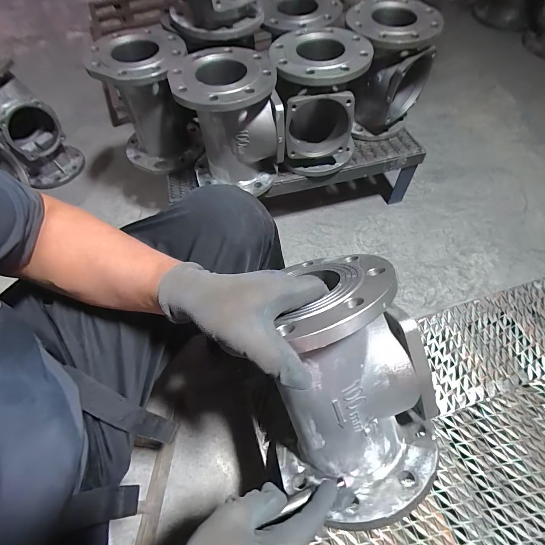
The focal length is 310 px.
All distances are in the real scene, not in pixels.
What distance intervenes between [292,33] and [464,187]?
29.06 inches

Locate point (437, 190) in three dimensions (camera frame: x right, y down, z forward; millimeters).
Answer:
(551, -272, 1036)

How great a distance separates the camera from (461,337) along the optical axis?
23.07 inches

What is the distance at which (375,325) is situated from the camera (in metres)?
0.355

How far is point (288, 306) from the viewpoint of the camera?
0.286 metres

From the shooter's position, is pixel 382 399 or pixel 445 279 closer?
pixel 382 399

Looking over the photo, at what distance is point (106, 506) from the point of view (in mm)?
331

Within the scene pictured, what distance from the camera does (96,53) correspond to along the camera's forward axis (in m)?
0.643

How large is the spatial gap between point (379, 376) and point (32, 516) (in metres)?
0.335

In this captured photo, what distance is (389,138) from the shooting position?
0.876 meters

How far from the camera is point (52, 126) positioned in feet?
3.366

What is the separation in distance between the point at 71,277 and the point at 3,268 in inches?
3.04

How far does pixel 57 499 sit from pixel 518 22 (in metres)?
2.368

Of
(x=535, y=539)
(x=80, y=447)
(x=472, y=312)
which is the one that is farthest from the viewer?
(x=472, y=312)

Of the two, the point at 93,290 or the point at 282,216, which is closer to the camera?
the point at 93,290

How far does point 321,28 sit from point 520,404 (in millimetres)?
847

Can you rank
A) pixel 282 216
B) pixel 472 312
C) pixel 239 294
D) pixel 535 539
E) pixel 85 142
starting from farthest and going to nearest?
1. pixel 85 142
2. pixel 282 216
3. pixel 472 312
4. pixel 535 539
5. pixel 239 294

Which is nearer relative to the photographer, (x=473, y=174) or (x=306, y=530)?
(x=306, y=530)

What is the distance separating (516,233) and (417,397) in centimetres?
85.0

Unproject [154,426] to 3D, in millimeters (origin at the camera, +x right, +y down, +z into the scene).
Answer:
(-168, 219, 442)

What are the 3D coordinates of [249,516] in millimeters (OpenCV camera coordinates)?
(-22, 235, 299)

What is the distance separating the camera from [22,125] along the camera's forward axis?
1.014 m

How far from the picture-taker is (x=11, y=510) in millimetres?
237
